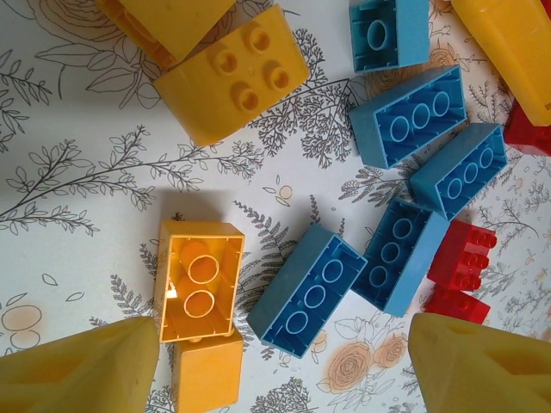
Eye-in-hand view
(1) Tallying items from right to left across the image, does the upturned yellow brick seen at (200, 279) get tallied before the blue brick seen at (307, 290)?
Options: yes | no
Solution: no
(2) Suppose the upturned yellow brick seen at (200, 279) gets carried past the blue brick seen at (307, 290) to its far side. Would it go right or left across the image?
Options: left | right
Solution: right
